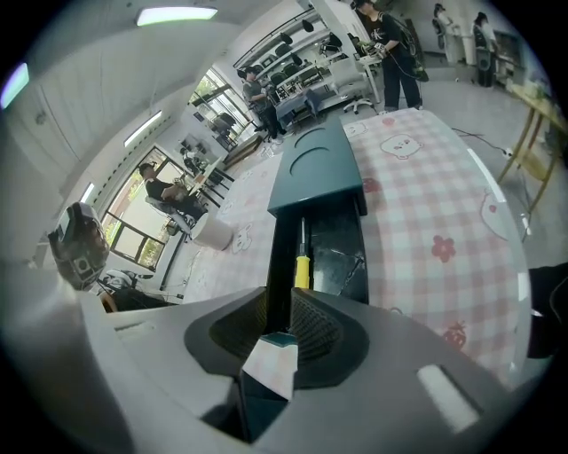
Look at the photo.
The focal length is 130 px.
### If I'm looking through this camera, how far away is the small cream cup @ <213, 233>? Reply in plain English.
The small cream cup @ <213, 233> sits about 33.3 cm away.

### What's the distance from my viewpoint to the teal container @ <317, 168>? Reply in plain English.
Looks like 20.1 cm.

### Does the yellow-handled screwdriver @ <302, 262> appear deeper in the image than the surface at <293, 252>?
No.

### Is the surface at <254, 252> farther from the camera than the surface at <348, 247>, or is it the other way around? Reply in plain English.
I think the surface at <254, 252>.

